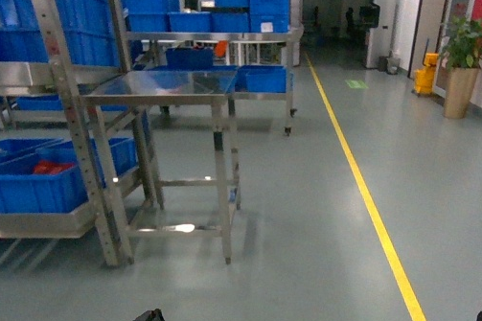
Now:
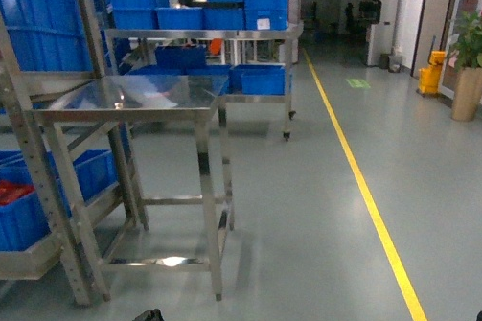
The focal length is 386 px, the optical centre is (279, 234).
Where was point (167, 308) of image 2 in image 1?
[183, 269]
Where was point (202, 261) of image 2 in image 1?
[215, 228]
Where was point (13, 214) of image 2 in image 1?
[60, 182]
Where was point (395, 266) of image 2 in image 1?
[382, 238]
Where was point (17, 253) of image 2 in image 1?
[63, 214]
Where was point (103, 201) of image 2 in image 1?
[124, 182]
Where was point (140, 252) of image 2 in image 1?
[158, 225]
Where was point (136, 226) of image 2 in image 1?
[153, 206]
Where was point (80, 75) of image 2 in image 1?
[111, 69]
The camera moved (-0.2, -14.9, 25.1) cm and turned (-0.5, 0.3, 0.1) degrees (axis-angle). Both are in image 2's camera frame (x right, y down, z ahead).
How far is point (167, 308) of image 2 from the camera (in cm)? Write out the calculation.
Match in image 1: (183, 269)
Lens distortion: small
Without the rotation = (183, 269) rotated by (0.5, -0.3, -0.1) degrees = (181, 266)
Shift in y = 266 - 308 = -42 px
Pixels from centre = 266 - 234 = 32 px
Depth = (focal length * move down - pixels from centre * move ahead) / shift = (386 * (-14.9) - 32 * 25.1) / (-42) = (-5751.4 - 803.2) / (-42) = -6554.6 / (-42) = 156.1 cm
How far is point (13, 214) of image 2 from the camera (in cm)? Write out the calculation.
Match in image 1: (60, 182)
Lens distortion: small
Without the rotation = (60, 182) rotated by (0.5, -0.3, -0.1) degrees = (57, 179)
Shift in x = 57 - 13 = 44 px
Pixels from centre = 57 - 279 = -222 px
Depth = (focal length * move right - pixels from centre * move ahead) / shift = (386 * (-0.2) - (-222) * 25.1) / 44 = (-77.2 - (-5572.2)) / 44 = 5495 / 44 = 124.9 cm
